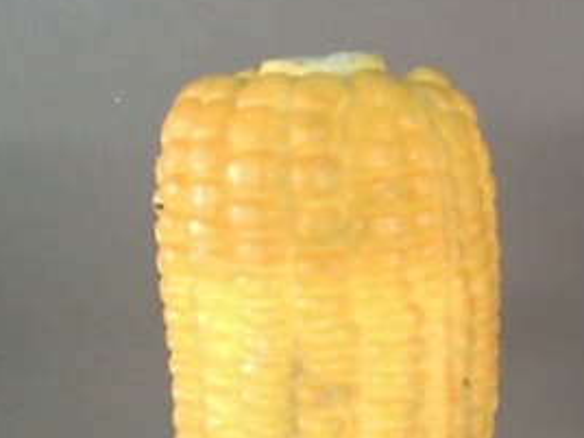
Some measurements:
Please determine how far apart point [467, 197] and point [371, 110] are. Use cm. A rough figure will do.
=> Roughly 2 cm.
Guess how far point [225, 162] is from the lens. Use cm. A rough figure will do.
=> Looks like 11 cm.
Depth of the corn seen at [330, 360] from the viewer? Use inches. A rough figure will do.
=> Estimated at 4 in.
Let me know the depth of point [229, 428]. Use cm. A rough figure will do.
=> 12 cm from the camera.
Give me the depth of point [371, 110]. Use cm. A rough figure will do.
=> Depth: 11 cm.
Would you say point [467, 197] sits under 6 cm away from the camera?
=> no
